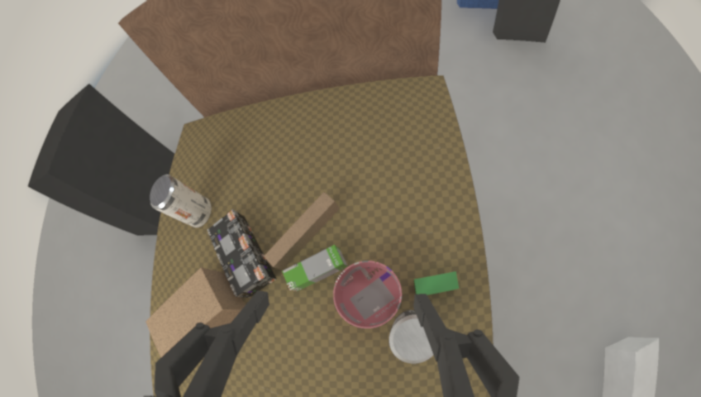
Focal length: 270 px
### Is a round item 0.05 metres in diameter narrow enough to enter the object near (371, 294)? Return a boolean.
true

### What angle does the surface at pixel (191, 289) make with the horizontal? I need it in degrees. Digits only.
0

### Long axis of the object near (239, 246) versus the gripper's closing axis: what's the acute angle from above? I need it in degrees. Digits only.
55

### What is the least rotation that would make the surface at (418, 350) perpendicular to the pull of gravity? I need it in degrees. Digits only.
0

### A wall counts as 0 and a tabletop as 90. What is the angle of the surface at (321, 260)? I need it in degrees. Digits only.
90

